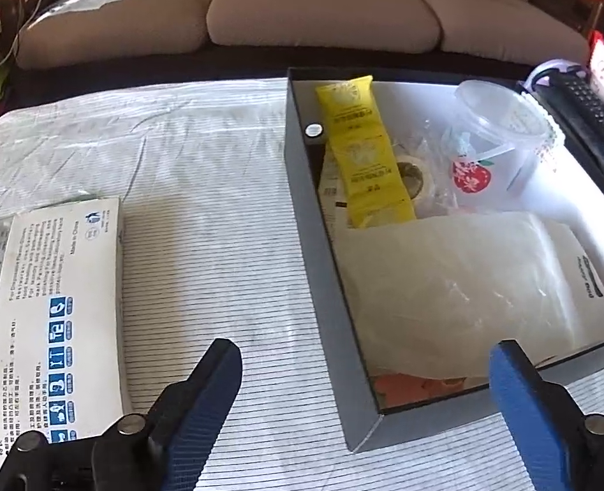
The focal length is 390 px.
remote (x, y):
(597, 123)
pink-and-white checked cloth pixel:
no pink-and-white checked cloth in this image
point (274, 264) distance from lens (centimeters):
36.1
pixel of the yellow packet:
(367, 148)
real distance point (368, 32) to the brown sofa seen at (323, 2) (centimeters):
15.0
